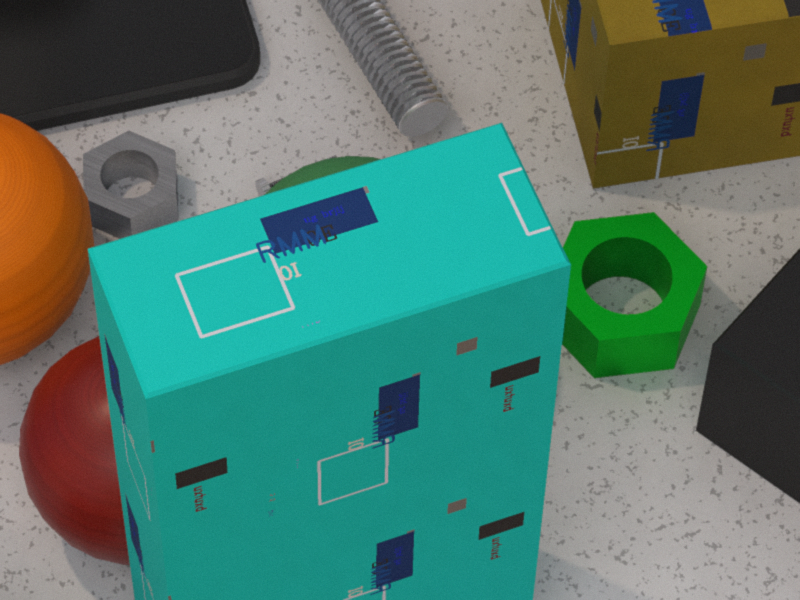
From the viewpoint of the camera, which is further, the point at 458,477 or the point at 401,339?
the point at 458,477

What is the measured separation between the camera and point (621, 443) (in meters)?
0.831

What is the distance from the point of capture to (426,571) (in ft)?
2.431

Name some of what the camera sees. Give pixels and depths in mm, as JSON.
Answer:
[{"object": "nut", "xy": [641, 261], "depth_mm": 850}]

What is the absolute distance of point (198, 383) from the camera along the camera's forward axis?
2.061ft

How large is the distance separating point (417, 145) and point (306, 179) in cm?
8.6

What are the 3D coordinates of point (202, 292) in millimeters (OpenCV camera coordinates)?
(-41, -2, 638)

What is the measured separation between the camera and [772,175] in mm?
877

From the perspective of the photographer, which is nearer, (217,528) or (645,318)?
(217,528)

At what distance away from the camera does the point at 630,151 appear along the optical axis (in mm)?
861

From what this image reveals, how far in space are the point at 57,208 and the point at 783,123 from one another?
8.15 inches

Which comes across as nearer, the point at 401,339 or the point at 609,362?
the point at 401,339

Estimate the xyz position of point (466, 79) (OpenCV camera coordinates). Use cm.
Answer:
(1.9, -6.4, 89.4)

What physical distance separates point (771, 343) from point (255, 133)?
174 millimetres

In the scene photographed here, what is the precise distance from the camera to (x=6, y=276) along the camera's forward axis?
79.3cm

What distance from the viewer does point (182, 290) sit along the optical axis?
0.638m

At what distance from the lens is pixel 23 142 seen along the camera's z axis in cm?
80.8

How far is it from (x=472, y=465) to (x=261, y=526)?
0.167 feet
